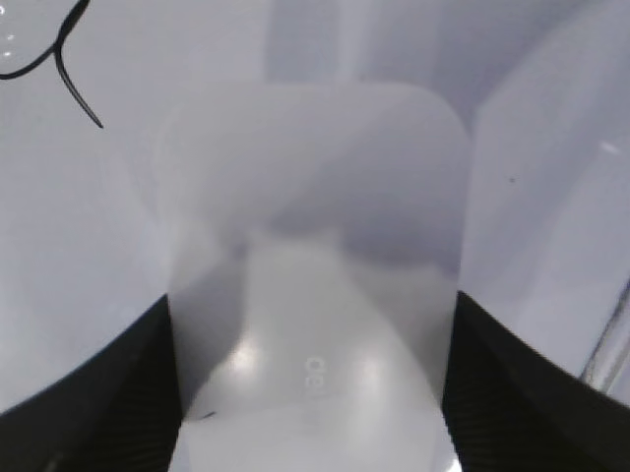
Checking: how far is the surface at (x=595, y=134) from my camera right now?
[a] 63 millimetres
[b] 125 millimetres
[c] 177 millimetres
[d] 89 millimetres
c
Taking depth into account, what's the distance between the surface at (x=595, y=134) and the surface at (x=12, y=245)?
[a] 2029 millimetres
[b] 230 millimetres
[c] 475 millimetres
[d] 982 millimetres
b
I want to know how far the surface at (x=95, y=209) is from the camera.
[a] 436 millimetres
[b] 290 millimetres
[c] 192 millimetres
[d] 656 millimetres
c
